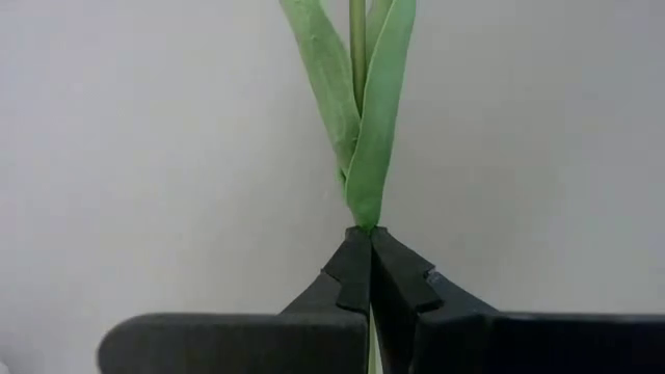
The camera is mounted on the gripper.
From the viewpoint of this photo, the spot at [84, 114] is 16.2 cm away.
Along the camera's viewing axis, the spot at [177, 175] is 16.7 cm out.
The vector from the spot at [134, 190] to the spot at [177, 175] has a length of 2.3 cm.
